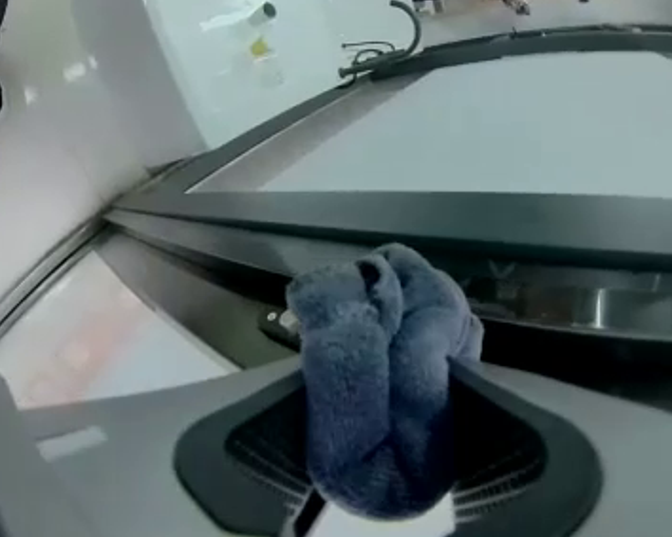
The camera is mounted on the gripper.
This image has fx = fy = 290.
* **farther object (the bunched grey-blue terry cloth at <380, 370> | point <185, 236>):** point <185, 236>
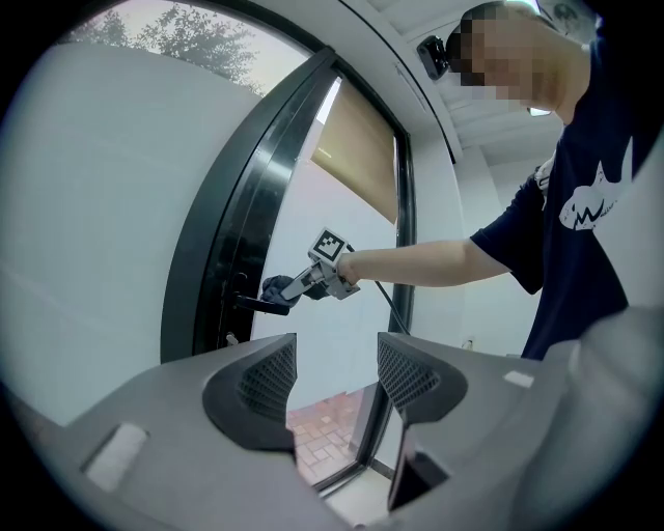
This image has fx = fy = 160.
* **farther object (point <222, 299> | point <471, 301>):** point <471, 301>
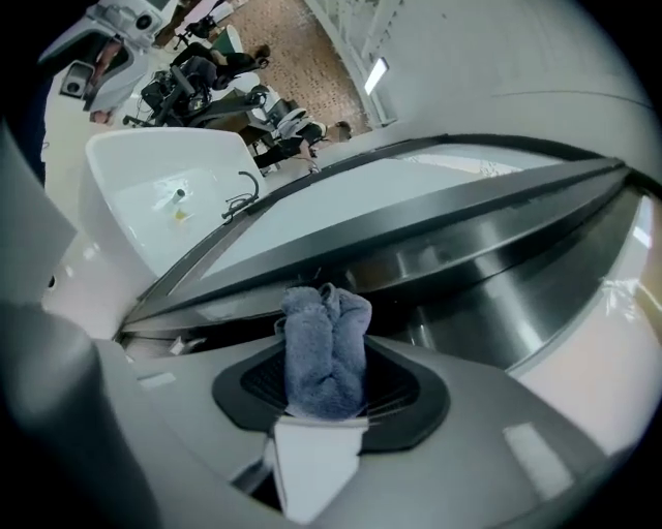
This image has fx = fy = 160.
* **farther object (the folded blue-grey towelling cloth at <326, 347> | point <411, 294>):** point <411, 294>
